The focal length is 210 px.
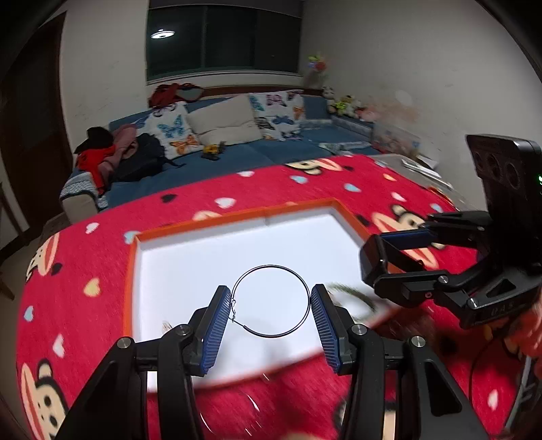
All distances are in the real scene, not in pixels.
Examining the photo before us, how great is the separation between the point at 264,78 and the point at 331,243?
2611 millimetres

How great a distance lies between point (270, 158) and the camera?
51.62 inches

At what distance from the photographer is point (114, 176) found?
0.973 meters

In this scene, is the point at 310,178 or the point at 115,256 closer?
the point at 115,256

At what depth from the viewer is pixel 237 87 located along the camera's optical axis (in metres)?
1.720

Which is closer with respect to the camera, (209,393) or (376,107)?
(209,393)

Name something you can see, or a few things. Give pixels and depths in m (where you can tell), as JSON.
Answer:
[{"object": "red cartoon-monkey cloth", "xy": [84, 270]}, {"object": "large thin black hoop earring", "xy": [271, 301]}, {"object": "white tray", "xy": [189, 264], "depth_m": 0.239}, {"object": "blurred greenish bracelet", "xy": [353, 292]}, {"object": "blue sofa", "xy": [237, 159], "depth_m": 1.274}]

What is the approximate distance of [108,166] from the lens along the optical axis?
2.970ft

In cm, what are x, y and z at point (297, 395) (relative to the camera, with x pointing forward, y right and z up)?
(14.2, 2.3, -14.0)

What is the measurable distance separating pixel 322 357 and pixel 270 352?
0.163 feet

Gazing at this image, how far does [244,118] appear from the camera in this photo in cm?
154.3

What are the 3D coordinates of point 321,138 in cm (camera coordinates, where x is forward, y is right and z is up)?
(168.7, 45.5, 86.3)

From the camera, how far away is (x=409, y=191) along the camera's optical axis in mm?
425

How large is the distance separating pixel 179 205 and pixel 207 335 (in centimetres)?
30.0

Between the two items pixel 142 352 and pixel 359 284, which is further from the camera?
pixel 359 284

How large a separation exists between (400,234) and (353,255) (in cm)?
10.8

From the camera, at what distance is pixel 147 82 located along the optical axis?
1401 mm

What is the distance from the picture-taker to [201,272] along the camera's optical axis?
232 mm
